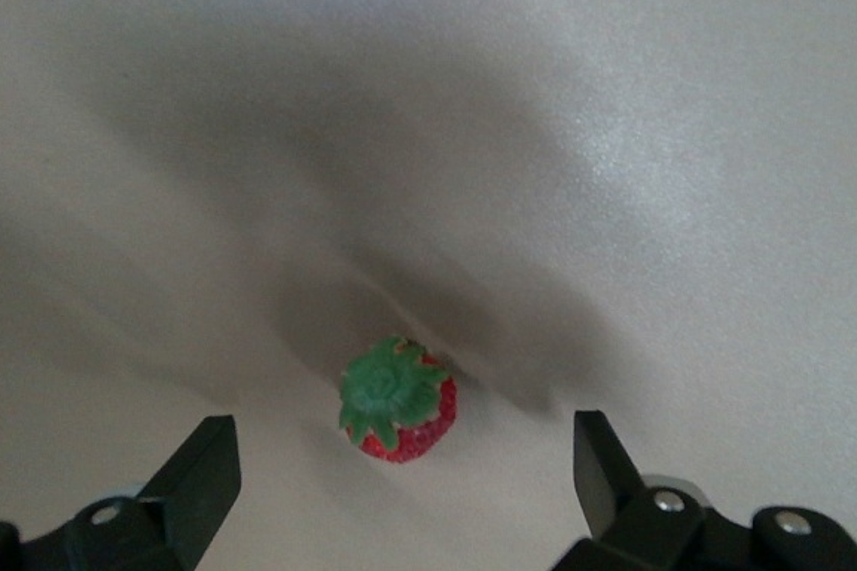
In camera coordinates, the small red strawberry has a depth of 6.0 inches.
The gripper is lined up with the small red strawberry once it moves 0.1 inches to the left and 0.9 inches up.
